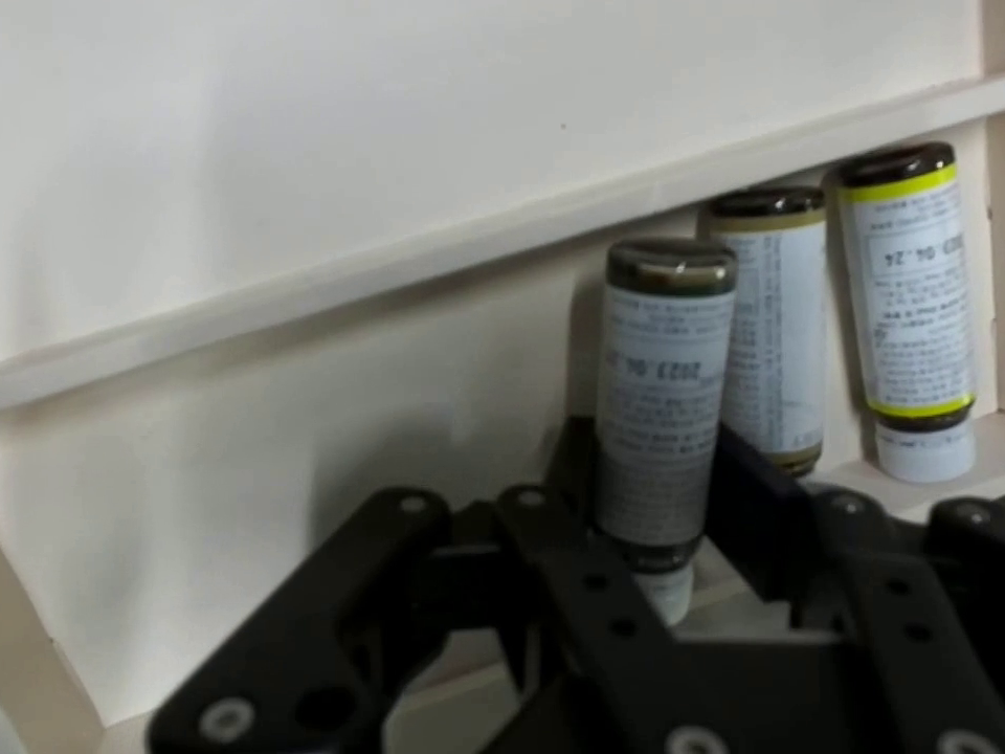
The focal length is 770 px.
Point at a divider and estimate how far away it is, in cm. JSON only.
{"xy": [463, 253], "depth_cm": 14.4}
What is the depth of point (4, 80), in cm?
14.2
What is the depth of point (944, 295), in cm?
16.9
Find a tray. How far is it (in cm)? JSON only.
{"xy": [179, 503], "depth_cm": 16.9}
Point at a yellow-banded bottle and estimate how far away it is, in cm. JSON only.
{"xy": [912, 293], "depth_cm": 16.9}
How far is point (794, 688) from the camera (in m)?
0.088
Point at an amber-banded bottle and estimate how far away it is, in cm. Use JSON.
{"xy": [778, 336], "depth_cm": 16.4}
